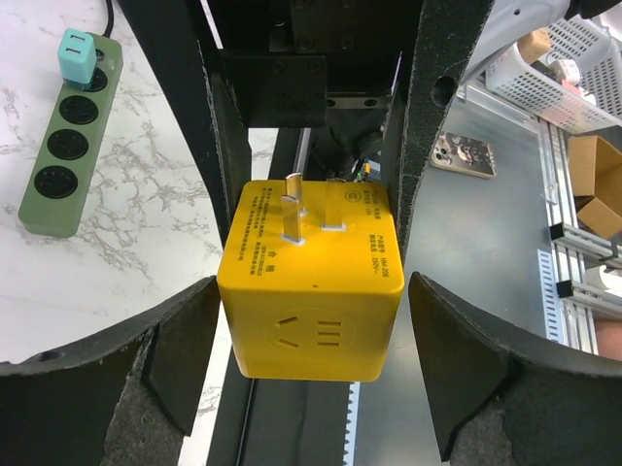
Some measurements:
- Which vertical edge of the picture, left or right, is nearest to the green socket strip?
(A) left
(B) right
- A
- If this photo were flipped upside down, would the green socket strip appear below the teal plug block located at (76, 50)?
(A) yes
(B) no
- B
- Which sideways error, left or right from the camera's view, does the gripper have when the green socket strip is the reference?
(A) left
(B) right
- B
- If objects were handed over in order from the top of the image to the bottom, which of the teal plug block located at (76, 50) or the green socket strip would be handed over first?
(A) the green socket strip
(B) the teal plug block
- B
